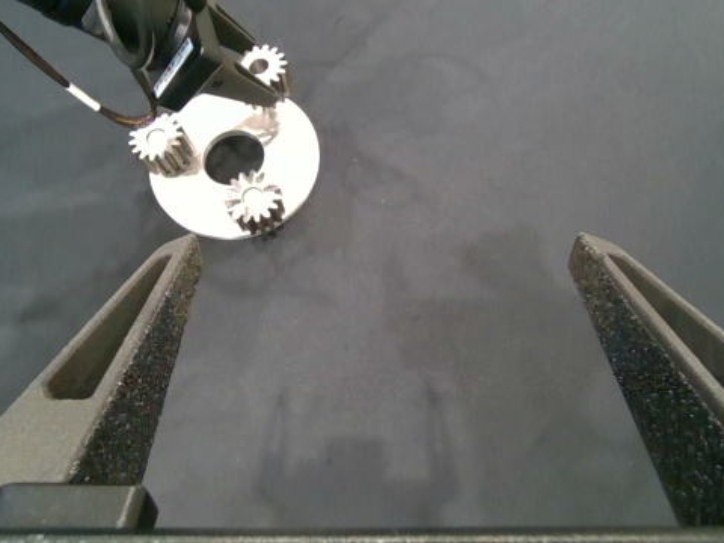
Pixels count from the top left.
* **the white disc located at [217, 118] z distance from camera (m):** 0.414
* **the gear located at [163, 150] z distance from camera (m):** 0.374
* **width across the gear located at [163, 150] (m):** 0.039
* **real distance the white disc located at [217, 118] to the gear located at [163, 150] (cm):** 6.3
